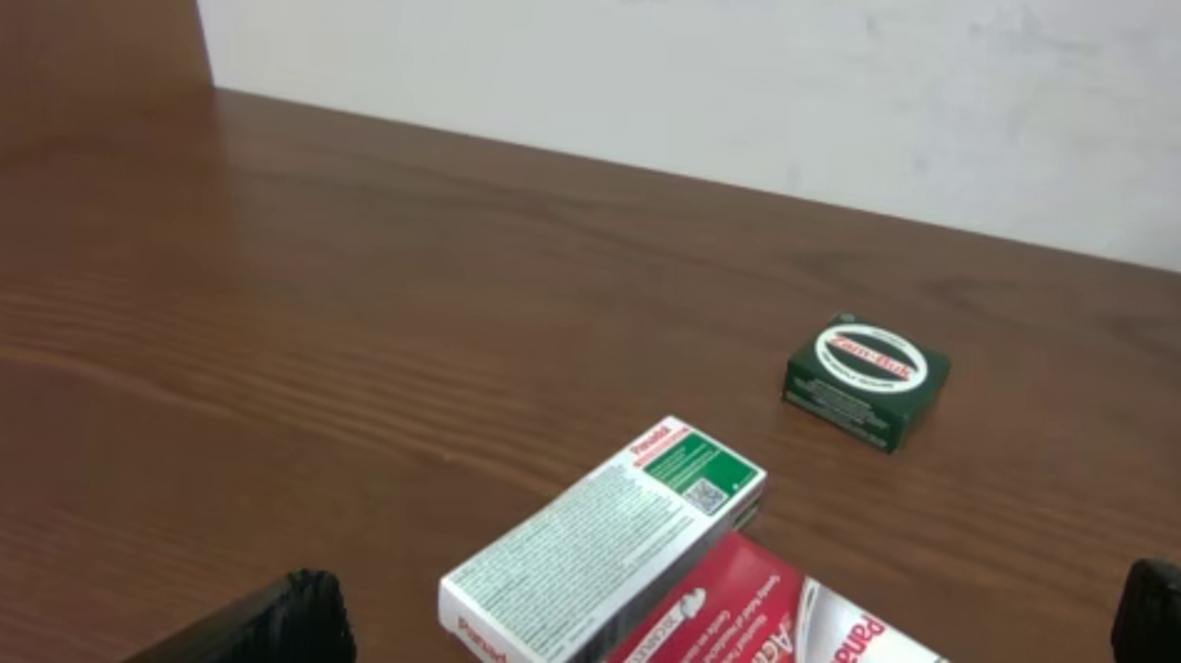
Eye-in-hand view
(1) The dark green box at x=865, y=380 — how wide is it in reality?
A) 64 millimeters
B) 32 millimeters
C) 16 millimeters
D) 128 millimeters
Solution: A
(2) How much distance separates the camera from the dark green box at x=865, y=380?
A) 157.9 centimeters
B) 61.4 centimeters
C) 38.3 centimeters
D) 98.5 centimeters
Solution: C
